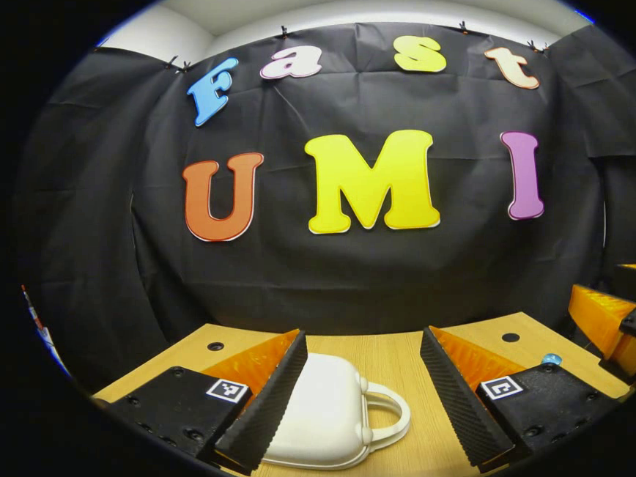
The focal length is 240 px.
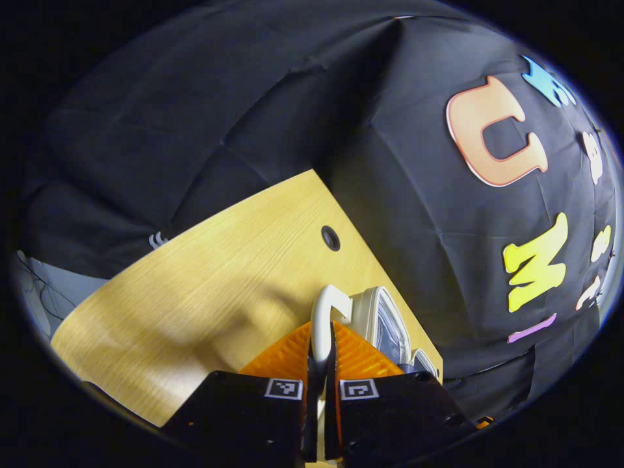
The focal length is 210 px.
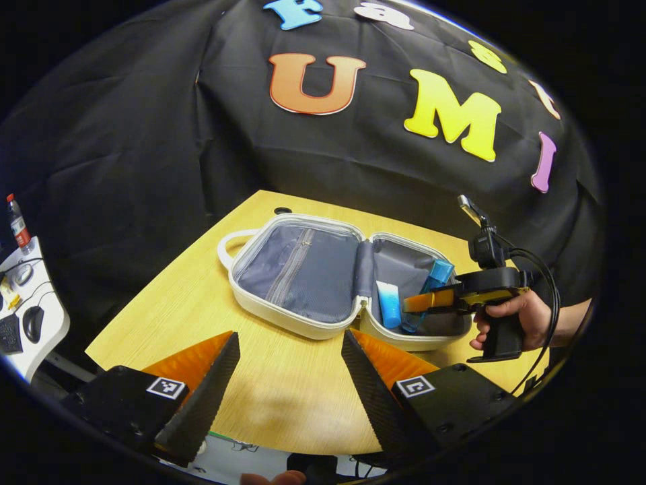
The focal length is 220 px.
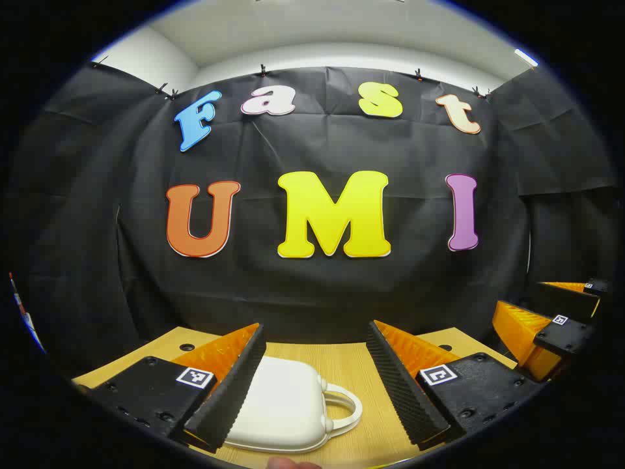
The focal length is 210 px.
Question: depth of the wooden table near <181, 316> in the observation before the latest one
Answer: 251 millimetres.

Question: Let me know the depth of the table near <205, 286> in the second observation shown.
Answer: 141 millimetres.

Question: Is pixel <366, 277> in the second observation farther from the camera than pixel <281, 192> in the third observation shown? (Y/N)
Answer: N.

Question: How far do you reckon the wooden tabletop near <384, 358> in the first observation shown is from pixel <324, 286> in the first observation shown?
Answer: 254 millimetres.

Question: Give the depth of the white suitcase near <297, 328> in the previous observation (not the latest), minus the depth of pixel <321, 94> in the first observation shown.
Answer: -277 millimetres.

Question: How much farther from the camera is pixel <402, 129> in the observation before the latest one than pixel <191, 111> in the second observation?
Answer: 252 millimetres.

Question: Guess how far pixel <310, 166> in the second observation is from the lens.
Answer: 416 millimetres.

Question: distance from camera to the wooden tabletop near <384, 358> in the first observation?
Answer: 462 millimetres.

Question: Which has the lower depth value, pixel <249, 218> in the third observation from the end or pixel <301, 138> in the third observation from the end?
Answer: Pixel <249, 218> in the third observation from the end.

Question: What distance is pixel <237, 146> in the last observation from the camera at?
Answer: 619 millimetres.

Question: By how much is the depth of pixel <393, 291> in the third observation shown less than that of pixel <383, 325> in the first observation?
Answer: 183 millimetres.

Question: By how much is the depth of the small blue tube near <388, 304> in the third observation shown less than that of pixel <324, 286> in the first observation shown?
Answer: 242 millimetres.

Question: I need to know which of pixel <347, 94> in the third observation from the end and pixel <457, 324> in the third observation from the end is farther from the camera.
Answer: Pixel <457, 324> in the third observation from the end.

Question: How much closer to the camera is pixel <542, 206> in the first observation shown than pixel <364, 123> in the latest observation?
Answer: 180 millimetres.

